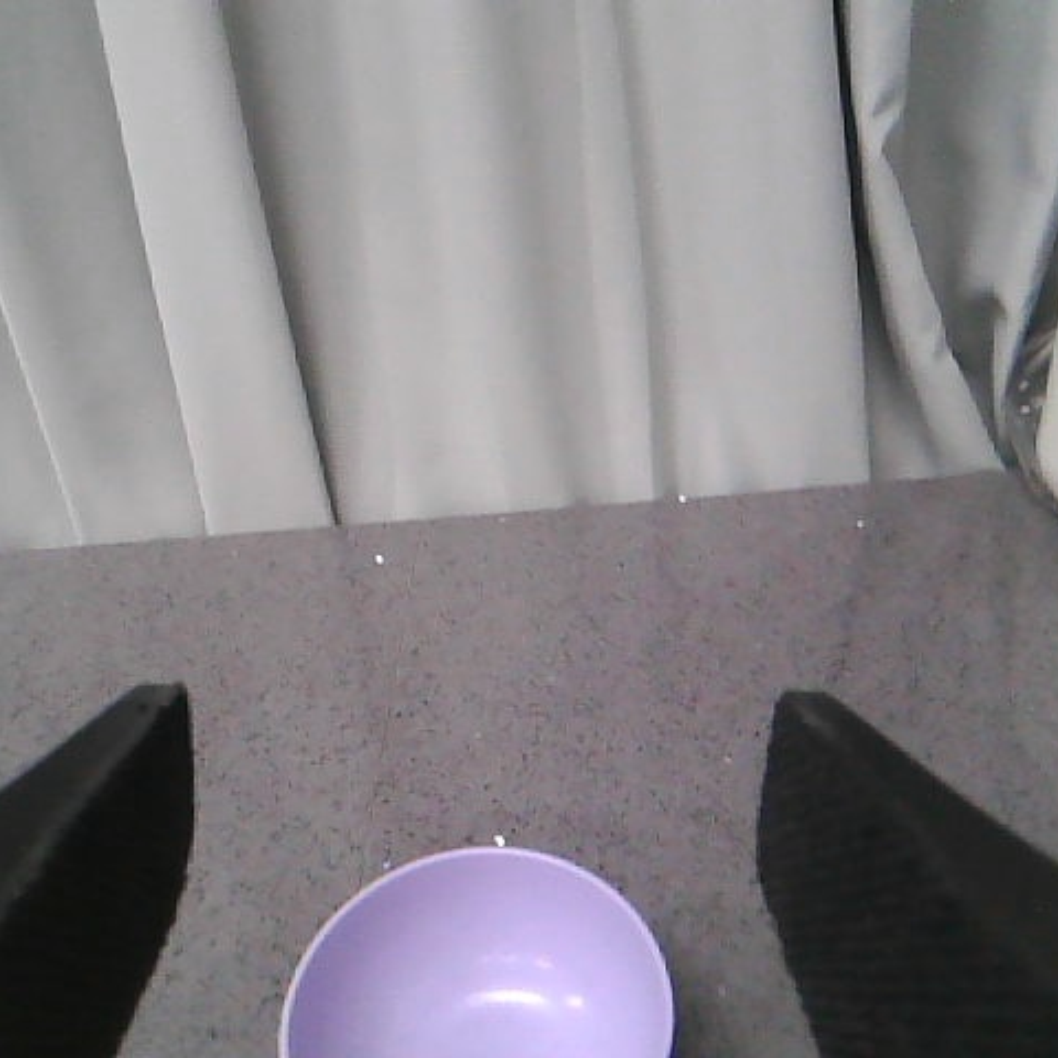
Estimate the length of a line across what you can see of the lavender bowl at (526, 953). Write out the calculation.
True size ≈ 12.7 cm
Edge pixels: (305, 953), (660, 953)
Size in the image = 660 - 305 = 355 px
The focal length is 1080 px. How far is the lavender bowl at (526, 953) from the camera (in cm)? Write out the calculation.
Depth = focal length * true size / size in the image = 1080 * 12.7 / 355 = 38.6 cm
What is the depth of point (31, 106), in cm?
65.6
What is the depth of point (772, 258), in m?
0.690
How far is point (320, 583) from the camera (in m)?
0.714
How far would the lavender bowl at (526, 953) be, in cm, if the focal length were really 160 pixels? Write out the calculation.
Depth = focal length * true size / size in the image = 160 * 12.7 / 355 = 5.7 cm
